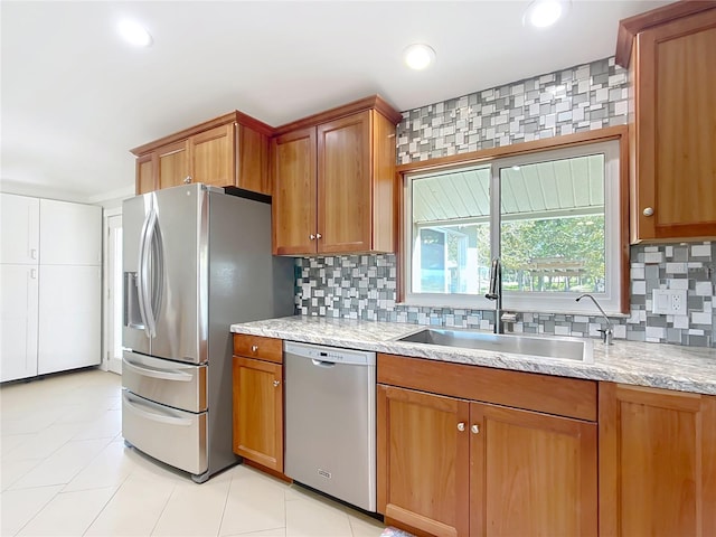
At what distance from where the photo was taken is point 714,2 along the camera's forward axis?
1280mm

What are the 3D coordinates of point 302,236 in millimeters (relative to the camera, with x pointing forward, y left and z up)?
(2373, 371, 214)

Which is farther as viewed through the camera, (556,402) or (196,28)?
(196,28)

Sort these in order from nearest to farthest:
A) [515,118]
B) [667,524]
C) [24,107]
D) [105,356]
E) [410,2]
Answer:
[667,524]
[410,2]
[515,118]
[24,107]
[105,356]

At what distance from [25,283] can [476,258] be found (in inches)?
187

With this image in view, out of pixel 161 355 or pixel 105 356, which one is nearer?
pixel 161 355

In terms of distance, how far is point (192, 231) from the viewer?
210 cm

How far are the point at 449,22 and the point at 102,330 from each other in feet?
16.9

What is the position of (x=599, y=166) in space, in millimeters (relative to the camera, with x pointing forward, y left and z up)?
(1844, -1255, 533)

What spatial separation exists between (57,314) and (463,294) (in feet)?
15.3

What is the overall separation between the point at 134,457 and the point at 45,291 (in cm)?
286

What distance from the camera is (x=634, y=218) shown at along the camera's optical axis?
1.45 metres

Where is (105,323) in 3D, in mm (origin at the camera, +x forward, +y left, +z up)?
(4555, 3244, -712)

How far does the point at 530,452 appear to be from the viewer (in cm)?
133

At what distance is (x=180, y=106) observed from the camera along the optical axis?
2.33m

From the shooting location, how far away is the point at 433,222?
2334 mm

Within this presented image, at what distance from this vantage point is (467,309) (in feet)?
6.91

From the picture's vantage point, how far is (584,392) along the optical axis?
48.9 inches

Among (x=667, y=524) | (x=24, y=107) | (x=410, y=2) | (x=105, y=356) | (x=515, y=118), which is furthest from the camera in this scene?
(x=105, y=356)

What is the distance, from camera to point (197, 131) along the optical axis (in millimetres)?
2422

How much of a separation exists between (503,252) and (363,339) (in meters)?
1.00

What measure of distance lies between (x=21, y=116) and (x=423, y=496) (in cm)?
349

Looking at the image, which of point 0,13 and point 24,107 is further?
point 24,107
